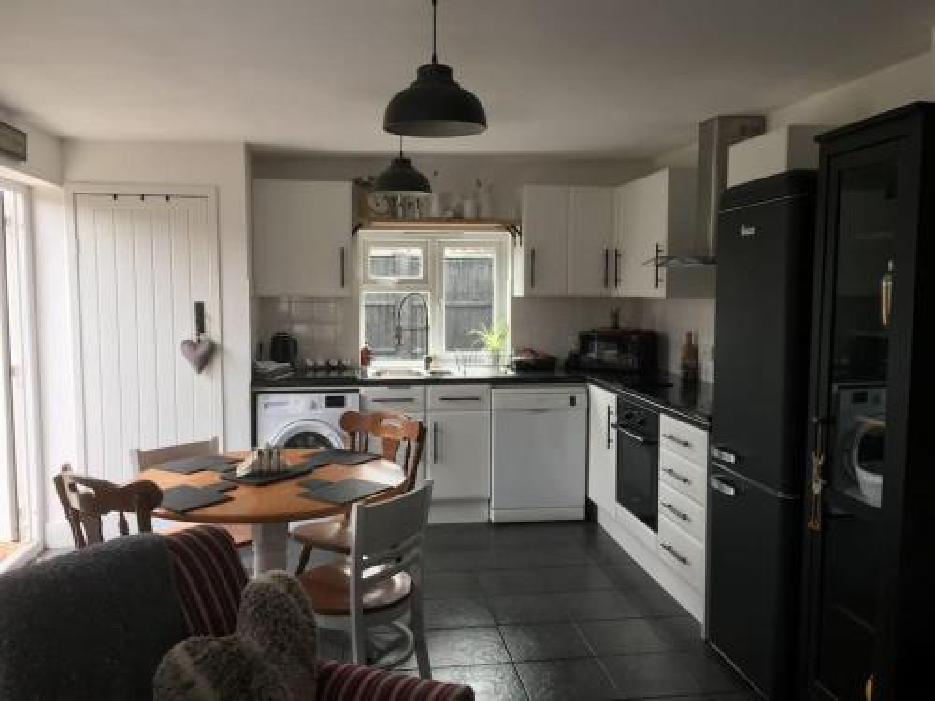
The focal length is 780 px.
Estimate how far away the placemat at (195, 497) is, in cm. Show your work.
Endpoints: (160, 508), (226, 490)
Physical size ≈ 23.1 cm
Size in pixels = √((226 − 160)² + (508 − 490)²) = 68 px
Depth = focal length × physical size ÷ size in pixels = 780 × 23.1 ÷ 68 = 265.0 cm
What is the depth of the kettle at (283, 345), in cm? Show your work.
Endpoints: (283, 331), (283, 363)
Physical size ≈ 20.8 cm
Size in pixels = 363 − 331 = 32 px
Depth = focal length × physical size ÷ size in pixels = 780 × 20.8 ÷ 32 = 507.0 cm
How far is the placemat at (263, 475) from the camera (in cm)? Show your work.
Endpoints: (224, 480), (317, 466)
Physical size ≈ 35.7 cm
Size in pixels = √((317 − 224)² + (480 − 466)²) = 94 px
Depth = focal length × physical size ÷ size in pixels = 780 × 35.7 ÷ 94 = 296.2 cm
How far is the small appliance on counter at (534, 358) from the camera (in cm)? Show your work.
Endpoints: (511, 360), (557, 360)
Physical size ≈ 30.5 cm
Size in pixels = 557 − 511 = 46 px
Depth = focal length × physical size ÷ size in pixels = 780 × 30.5 ÷ 46 = 517.2 cm
